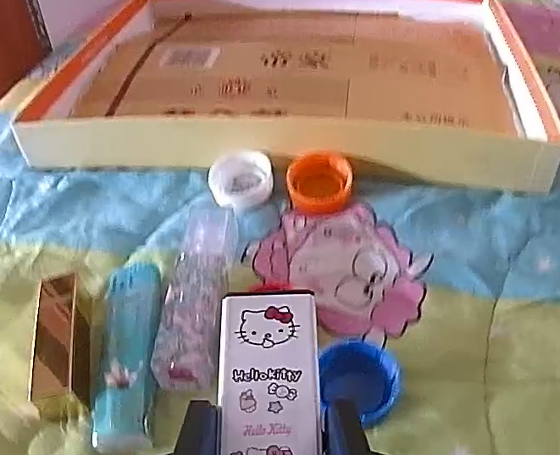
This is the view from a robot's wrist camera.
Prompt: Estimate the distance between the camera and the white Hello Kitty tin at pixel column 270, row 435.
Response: Approx. 11.1 centimetres.

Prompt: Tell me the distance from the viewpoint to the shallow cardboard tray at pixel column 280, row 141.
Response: Approx. 25.6 centimetres.

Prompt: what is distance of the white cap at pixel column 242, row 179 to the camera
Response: Approx. 26.2 centimetres.

